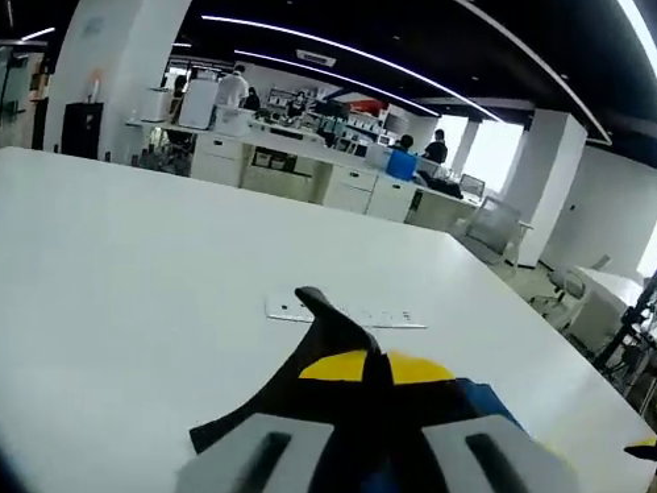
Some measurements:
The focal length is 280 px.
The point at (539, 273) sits 361 cm from the camera.
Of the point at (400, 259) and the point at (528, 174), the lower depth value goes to the point at (400, 259).
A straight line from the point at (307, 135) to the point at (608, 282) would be 480 cm long.
